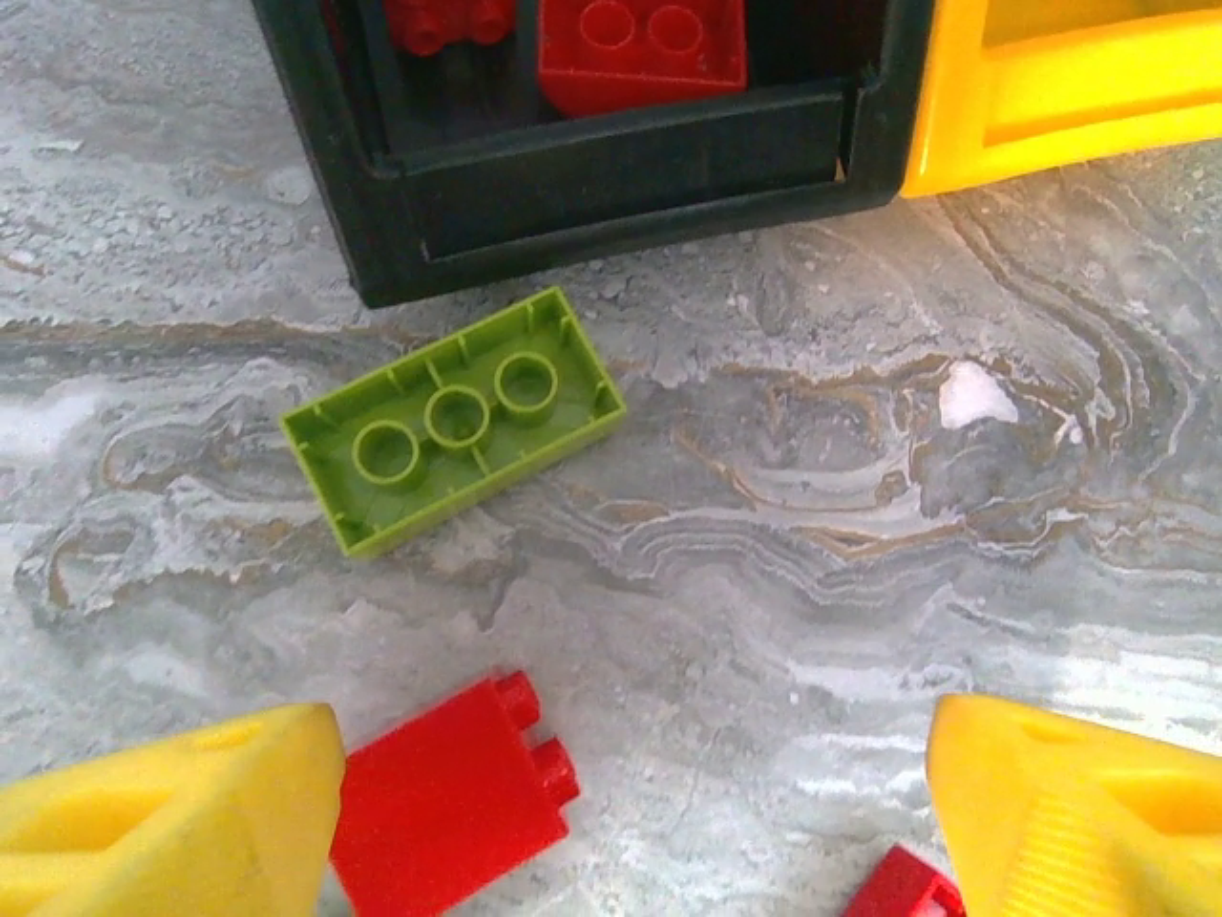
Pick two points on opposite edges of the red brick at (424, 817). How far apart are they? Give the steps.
Physical size: about 4.6 cm
Opposite edges: (335, 868), (561, 741)
Apparent size = sqrt((561 - 335)^2 + (868 - 741)^2) = 259 px
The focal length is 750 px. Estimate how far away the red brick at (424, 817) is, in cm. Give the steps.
Depth = focal length * physical size / apparent size = 750 * 4.6 / 259 = 13.3 cm
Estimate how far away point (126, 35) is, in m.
0.184
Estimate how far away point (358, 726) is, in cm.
16.2
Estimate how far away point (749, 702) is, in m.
0.172
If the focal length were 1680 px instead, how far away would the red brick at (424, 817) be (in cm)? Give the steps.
Depth = focal length * physical size / apparent size = 1680 * 4.6 / 259 = 29.8 cm
